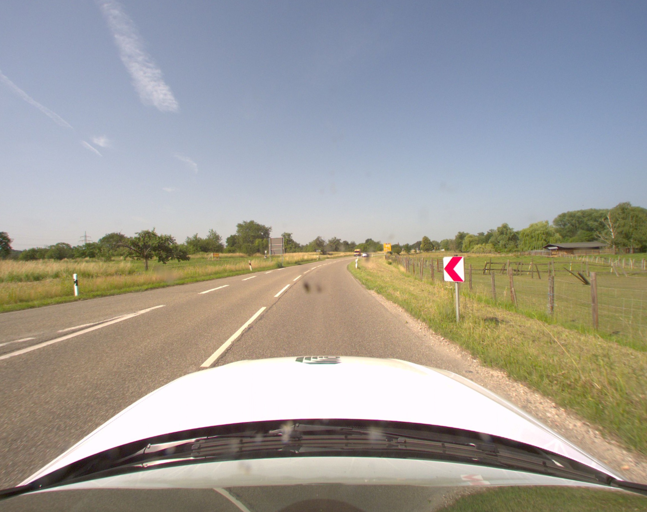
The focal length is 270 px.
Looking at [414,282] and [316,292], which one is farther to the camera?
[414,282]

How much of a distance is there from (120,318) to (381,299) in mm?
7392

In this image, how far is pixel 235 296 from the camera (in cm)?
1005

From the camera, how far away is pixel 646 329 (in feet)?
27.2

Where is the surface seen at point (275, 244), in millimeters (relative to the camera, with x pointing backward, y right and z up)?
(-38893, -6947, 1706)

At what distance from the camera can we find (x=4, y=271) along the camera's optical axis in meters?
19.2

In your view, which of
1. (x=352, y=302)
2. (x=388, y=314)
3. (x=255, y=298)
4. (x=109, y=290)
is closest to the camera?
(x=388, y=314)

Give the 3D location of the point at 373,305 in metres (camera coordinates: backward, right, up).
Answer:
(-7.98, 1.43, -1.42)

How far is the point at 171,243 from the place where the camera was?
28934mm

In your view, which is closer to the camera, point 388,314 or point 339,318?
point 339,318

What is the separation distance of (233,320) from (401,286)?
860cm

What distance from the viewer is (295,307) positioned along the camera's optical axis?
7757 millimetres

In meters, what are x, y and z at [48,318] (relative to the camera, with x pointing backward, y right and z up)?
(-6.96, -7.31, -1.62)

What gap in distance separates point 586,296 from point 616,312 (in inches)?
135

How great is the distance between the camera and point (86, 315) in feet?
23.6

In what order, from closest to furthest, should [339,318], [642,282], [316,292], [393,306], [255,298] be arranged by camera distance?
[339,318] < [393,306] < [255,298] < [316,292] < [642,282]

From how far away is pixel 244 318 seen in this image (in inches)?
256

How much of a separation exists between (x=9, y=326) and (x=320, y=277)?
13697mm

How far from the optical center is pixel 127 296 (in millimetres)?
11344

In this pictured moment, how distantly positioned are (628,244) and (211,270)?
10788cm

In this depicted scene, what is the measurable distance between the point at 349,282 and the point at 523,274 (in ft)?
69.4

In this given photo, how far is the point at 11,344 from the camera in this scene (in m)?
4.72
